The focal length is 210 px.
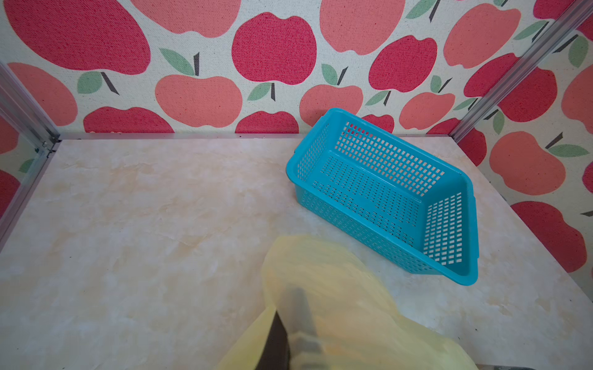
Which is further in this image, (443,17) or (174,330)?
(443,17)

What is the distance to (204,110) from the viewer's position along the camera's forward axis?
0.51 metres

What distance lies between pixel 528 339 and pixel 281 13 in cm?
74.5

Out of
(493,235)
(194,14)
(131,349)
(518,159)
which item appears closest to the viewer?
(131,349)

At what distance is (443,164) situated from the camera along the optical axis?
18.53 inches

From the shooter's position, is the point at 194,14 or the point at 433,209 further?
the point at 433,209

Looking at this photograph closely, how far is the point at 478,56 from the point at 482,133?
0.26 m

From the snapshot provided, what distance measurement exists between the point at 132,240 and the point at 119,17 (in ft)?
1.17

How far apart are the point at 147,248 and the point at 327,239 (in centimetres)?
32.9

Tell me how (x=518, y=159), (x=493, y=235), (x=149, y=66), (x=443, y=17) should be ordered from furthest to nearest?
(x=518, y=159) → (x=493, y=235) → (x=443, y=17) → (x=149, y=66)

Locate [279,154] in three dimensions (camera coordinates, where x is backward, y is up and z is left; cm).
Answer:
(-53.8, 6.4, 3.4)

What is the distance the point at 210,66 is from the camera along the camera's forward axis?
0.44m

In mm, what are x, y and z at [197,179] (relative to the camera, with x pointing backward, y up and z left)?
(-451, 3, 206)

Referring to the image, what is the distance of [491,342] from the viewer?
1.228ft

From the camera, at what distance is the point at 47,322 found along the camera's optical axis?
281mm

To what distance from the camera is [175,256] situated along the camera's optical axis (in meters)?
0.36

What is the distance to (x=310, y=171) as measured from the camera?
1.643ft

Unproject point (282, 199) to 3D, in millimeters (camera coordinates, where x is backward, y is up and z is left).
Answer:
(-462, -39, 21)

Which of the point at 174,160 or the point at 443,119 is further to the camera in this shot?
the point at 443,119

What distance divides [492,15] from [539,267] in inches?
22.31

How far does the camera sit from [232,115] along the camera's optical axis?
1.769 feet

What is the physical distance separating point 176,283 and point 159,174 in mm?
222

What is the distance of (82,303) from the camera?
0.981 feet
